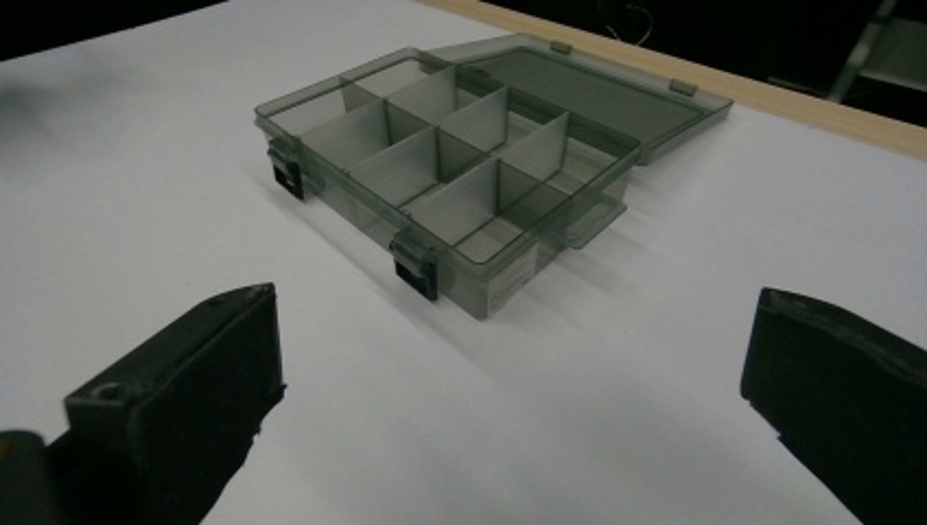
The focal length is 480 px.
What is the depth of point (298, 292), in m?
0.246
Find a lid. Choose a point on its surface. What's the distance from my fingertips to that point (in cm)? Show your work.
Where the fingertips would meet: at (500, 290), depth ≈ 11.2 cm
Lid: at (654, 108), depth ≈ 35.1 cm
Forward = object depth - fingertip depth = 35.1 - 11.2 = 23.9 cm
Right of the fingertips ≈ 13.3 cm
Down from the fingertips ≈ -12.1 cm
Total distance = √(forward² + right² + down²) = √(23.9² + 13.3² + (-12.1)²) = 29.9 cm
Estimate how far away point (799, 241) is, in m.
0.255
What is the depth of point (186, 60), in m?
0.459
